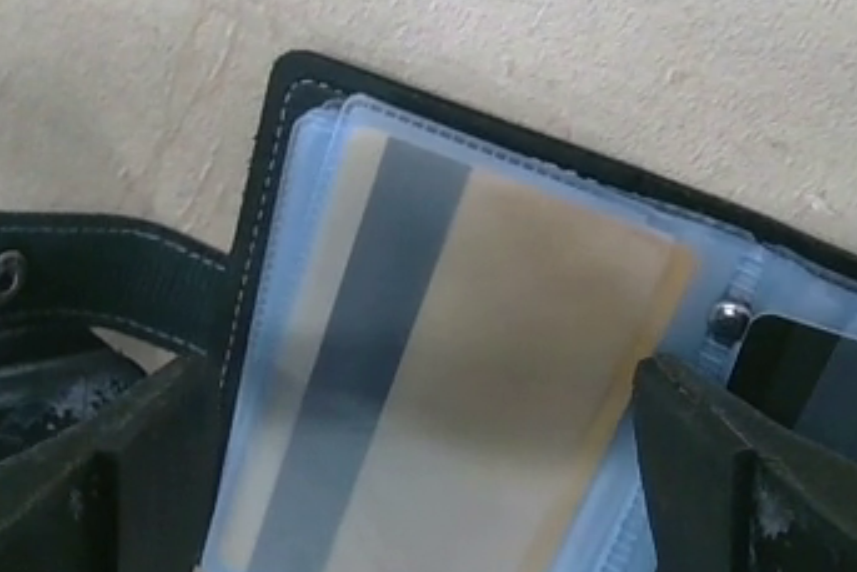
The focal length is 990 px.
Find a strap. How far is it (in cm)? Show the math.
Pixel: (136, 278)
Edge pixels: (79, 320), (87, 216)
Apparent span = sqrt((87 - 79)^2 + (320 - 216)^2) = 104 px
Physical span ≈ 1.9 cm
Distance from the camera = focal length * physical span / apparent span = 990 * 1.9 / 104 = 18.1 cm
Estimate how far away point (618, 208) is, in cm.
14.3
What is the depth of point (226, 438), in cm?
17.5
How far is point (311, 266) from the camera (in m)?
0.159
